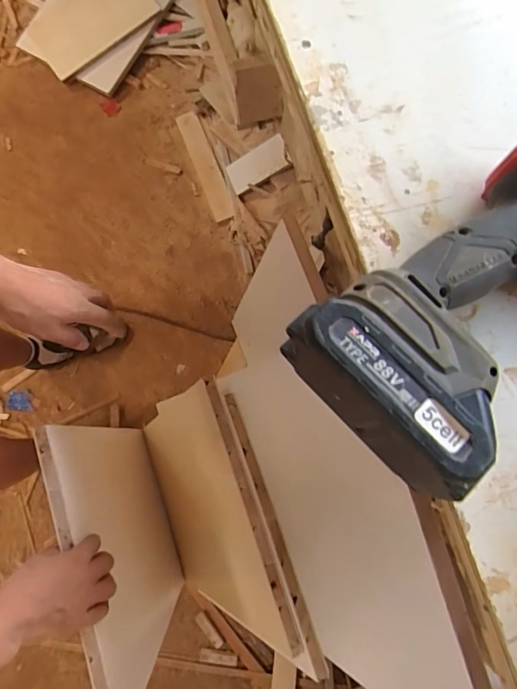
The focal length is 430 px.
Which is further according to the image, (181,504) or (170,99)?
(170,99)

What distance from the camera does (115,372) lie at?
1078 millimetres

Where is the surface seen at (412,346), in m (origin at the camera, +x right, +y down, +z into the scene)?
(0.074, 0.001, 0.209)

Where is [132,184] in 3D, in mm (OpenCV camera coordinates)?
(-356, -452, 1215)

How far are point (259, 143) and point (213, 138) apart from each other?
0.145 meters

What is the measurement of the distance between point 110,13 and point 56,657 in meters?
1.697

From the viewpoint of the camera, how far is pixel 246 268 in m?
1.118

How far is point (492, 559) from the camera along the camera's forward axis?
252mm

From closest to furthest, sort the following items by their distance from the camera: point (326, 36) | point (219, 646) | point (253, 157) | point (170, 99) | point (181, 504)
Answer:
point (326, 36), point (181, 504), point (219, 646), point (253, 157), point (170, 99)

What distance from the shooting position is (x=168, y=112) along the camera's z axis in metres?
1.232

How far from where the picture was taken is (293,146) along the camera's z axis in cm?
59.8

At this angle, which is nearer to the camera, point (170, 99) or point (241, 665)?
point (241, 665)

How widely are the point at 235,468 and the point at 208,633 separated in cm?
63.6

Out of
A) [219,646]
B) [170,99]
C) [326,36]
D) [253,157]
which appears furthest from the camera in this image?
[170,99]

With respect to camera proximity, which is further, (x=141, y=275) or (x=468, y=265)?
(x=141, y=275)

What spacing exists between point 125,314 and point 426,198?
91.8 centimetres

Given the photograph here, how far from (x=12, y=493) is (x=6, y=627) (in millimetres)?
714

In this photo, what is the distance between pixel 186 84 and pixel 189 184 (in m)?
0.317

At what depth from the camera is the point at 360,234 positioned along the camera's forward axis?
0.987 feet

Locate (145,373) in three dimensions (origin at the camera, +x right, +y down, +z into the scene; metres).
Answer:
(-0.283, 0.073, 1.075)

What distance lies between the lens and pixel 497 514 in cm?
25.7

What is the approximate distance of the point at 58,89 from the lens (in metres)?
1.248

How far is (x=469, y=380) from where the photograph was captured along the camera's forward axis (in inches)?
8.07
